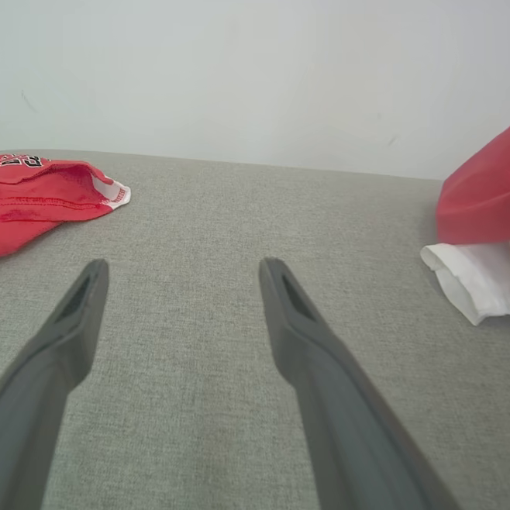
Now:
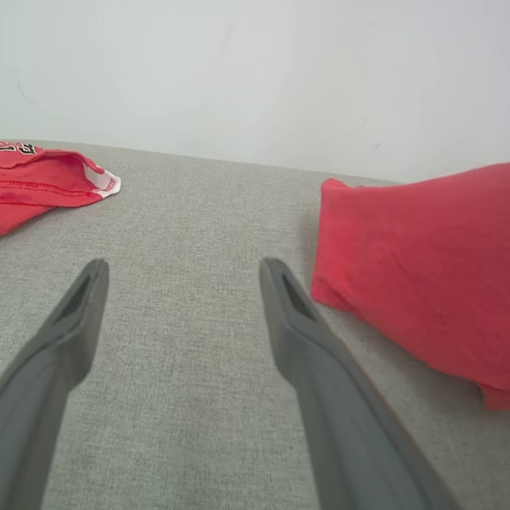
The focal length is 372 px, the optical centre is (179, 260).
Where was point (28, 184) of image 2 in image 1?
[35, 200]
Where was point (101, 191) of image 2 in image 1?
[111, 202]
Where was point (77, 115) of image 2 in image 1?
[82, 121]
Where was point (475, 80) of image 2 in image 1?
[494, 69]
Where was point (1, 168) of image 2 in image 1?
[7, 184]
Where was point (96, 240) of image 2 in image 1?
[108, 256]
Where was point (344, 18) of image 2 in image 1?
[355, 11]
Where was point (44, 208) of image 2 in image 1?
[52, 223]
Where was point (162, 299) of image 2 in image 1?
[179, 319]
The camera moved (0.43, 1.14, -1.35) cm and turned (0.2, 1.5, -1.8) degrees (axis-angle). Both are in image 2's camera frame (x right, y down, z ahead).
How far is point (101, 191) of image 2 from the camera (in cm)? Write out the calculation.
In image 1: (111, 202)
Lens distortion: small
Without the rotation = (111, 202) rotated by (-0.2, -1.5, 1.8) degrees = (103, 201)
Shift in y = 201 − 191 = 10 px
Pixels from centre = 201 − 260 = -59 px
Depth = (focal length × move down − pixels from centre × move ahead) ÷ shift = (372 × 1.14 − (-59) × (-1.35)) ÷ 10 = (424.08 − 79.65) ÷ 10 = 344.43 ÷ 10 = 34.4 cm
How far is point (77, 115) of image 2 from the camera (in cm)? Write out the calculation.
In image 1: (82, 121)
Lens distortion: small
Without the rotation = (82, 121) rotated by (-0.2, -1.5, 1.8) degrees = (76, 118)
Shift in y = 118 − 115 = 3 px, too small to triangulate
Estimated depth ≈ 62.8 cm
